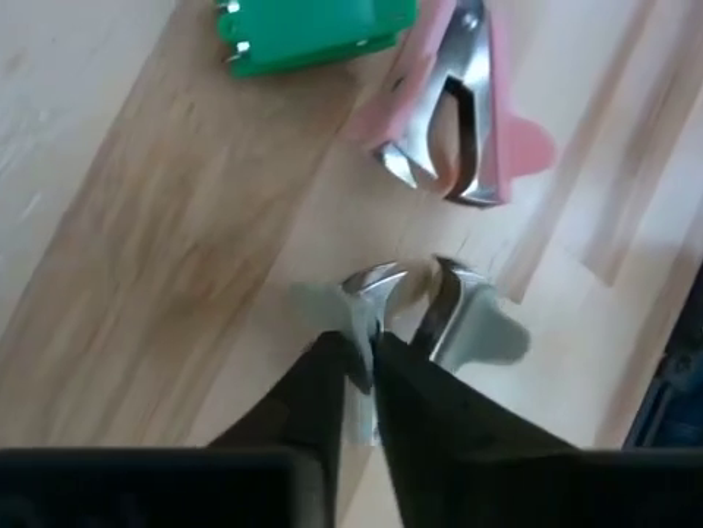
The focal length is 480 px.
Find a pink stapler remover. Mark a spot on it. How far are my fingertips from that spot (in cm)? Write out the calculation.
Where the fingertips would meet: pixel (360, 351), depth ≈ 11.0 cm
Pink stapler remover: pixel (454, 52), depth ≈ 11.3 cm
Ahead = object depth − fingertip depth = 11.3 − 11.0 = 0.3 cm
Right of the fingertips ≈ 2.3 cm
Down from the fingertips ≈ -7.1 cm
Straight-line distance = √(ahead² + right² + down²) = √(0.3² + 2.3² + (-7.1)²) = 7.5 cm
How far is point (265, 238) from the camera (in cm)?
11.6
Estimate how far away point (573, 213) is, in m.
0.166
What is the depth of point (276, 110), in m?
0.112
